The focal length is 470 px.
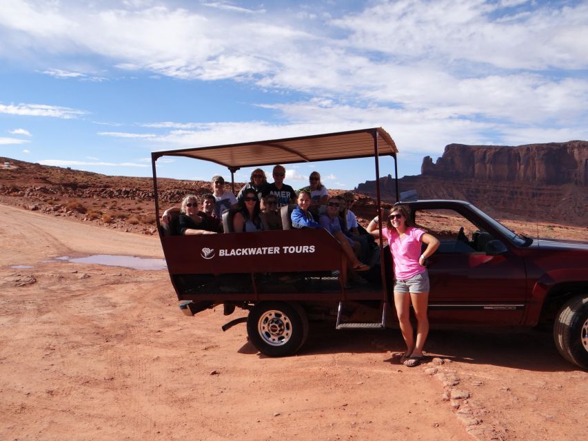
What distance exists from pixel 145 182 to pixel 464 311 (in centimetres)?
5280

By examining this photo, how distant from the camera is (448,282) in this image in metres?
5.02

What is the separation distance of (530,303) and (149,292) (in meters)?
7.36

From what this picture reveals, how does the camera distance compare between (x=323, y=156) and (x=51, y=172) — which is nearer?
(x=323, y=156)

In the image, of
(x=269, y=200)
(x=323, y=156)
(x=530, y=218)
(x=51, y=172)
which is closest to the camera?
(x=269, y=200)

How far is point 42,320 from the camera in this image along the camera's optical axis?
770 cm

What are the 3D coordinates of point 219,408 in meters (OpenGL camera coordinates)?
(-0.70, -1.76, -4.43)

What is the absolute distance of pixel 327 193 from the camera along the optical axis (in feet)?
25.4

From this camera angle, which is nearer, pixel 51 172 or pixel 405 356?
pixel 405 356

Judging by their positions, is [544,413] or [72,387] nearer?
[544,413]

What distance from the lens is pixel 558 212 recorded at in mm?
69750

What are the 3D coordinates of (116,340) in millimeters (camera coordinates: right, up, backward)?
(-2541, -1718, -6746)

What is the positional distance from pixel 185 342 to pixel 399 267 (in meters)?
3.33

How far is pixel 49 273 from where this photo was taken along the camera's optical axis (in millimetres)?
11656

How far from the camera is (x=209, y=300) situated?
5879 millimetres

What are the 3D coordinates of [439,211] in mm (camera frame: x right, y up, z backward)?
(1670, 107, -5422)

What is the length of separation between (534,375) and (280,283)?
2.80 metres

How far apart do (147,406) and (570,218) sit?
2931 inches

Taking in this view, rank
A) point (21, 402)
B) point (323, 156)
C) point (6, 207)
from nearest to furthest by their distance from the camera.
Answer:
point (21, 402) < point (323, 156) < point (6, 207)

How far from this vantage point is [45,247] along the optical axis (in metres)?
16.4

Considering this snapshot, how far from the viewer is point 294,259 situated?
535 centimetres

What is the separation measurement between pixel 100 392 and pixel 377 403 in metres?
2.87

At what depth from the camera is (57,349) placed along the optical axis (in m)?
6.33
